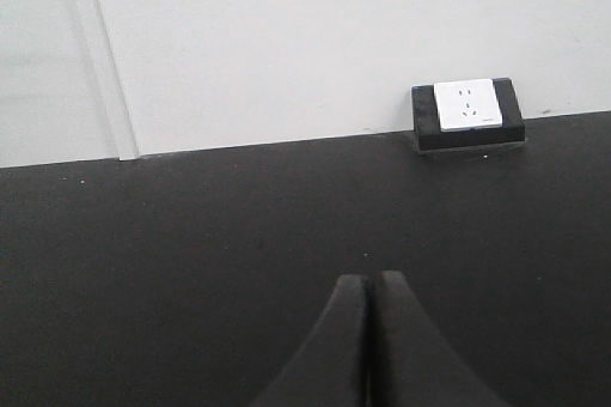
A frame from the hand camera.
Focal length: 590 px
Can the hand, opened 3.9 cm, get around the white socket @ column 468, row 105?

No

